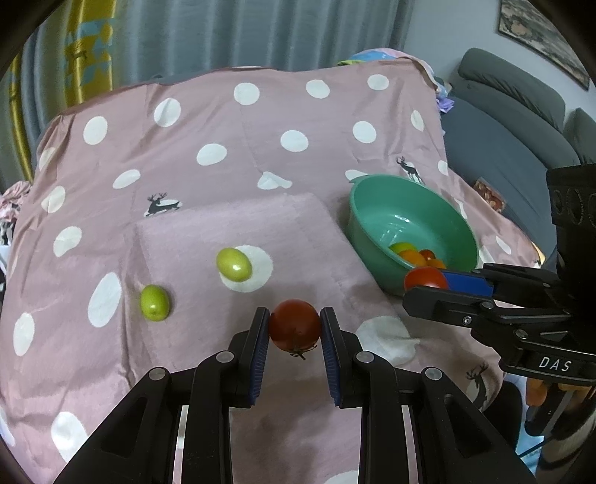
### Guess how far pixel (x=339, y=333) is from the lens.
Around 94 millimetres.

### how far pixel (x=408, y=363) from the pink polka-dot cloth at pixel (x=231, y=149)
Around 503 millimetres.

### Who is nearer to the camera, the pink polka-dot cloth at pixel (x=231, y=149) or the red tomato at pixel (x=295, y=325)?
The red tomato.

